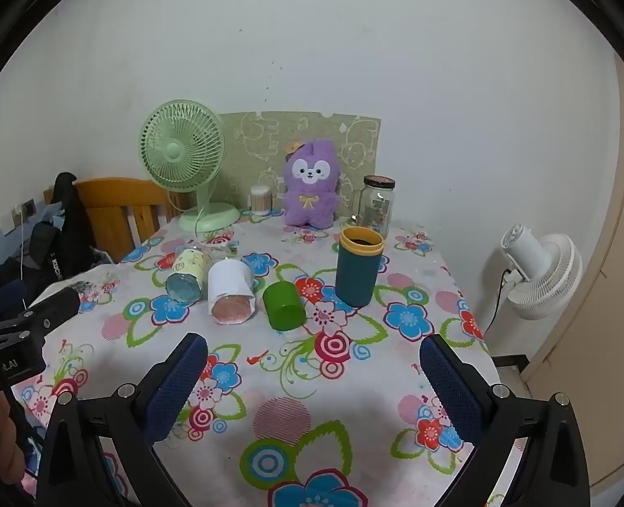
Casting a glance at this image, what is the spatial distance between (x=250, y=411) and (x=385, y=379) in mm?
157

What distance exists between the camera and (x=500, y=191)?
2.000ft

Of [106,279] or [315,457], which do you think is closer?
[315,457]

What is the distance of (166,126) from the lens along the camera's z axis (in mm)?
430

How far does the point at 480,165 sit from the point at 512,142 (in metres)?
0.149

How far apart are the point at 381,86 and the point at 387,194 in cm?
30.0

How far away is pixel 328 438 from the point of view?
201mm

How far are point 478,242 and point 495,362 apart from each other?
2.607 feet

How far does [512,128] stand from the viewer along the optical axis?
51.3 cm

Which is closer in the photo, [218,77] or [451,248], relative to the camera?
[218,77]

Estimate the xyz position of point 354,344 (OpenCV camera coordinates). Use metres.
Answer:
(0.056, 0.118, 0.314)

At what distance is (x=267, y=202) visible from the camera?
2.231 ft

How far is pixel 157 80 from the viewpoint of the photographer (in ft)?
1.788

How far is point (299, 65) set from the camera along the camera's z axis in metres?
0.526

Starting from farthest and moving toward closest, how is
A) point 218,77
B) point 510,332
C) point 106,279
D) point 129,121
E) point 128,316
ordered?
1. point 510,332
2. point 129,121
3. point 218,77
4. point 106,279
5. point 128,316

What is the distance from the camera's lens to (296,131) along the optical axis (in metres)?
0.617

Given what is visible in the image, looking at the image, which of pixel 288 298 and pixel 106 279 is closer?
pixel 288 298

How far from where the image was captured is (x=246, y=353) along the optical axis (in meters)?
0.292

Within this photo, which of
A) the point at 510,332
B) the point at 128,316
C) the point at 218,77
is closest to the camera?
the point at 128,316

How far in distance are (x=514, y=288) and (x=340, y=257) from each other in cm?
60.6

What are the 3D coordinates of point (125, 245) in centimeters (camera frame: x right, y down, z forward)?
(-74.0, -4.0, 81.3)

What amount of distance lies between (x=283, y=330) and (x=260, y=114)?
21.94 inches

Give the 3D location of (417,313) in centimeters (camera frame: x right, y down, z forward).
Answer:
(16.6, 9.3, 36.9)
